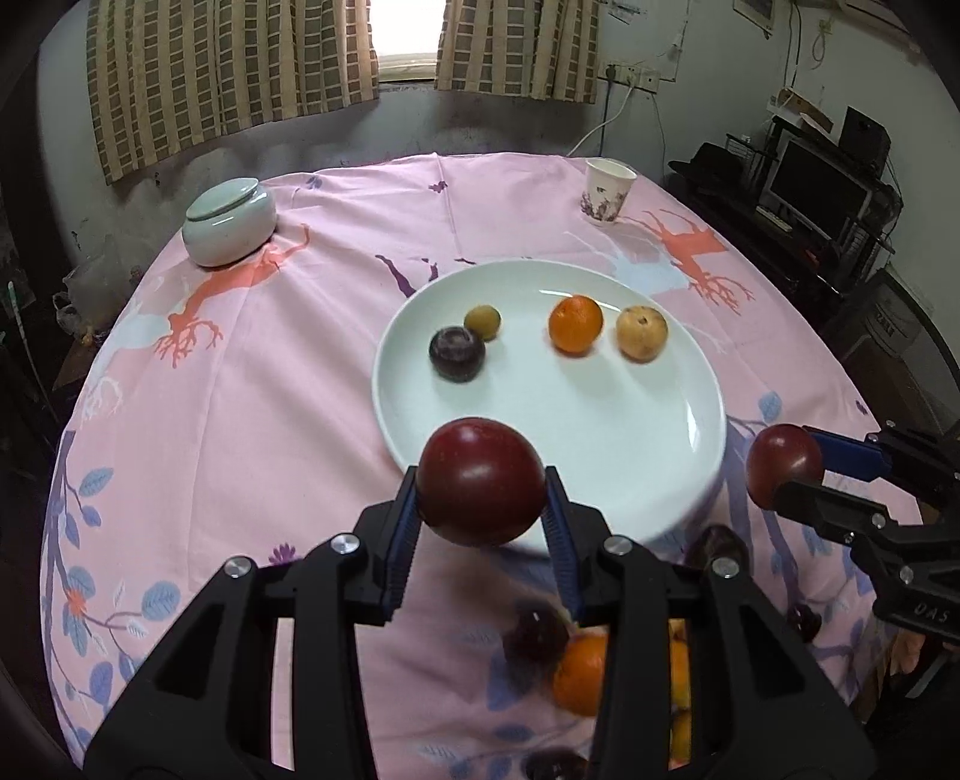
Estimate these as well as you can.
**What's the distance to the small green fruit near <483, 321> from the camera position?**
282 mm

**What's the distance to the pale green lidded jar from the camera position?**
340 mm

**What's the distance to the white plate from the camera position?**
223 mm

**What's the distance to the red plum near <480, 480> from the camera position?**
95 mm

**What's the distance to the dark plum near <458, 354> from the camera position?**
257 mm

**What's the distance to the paper cup from the camera position?**
414 mm

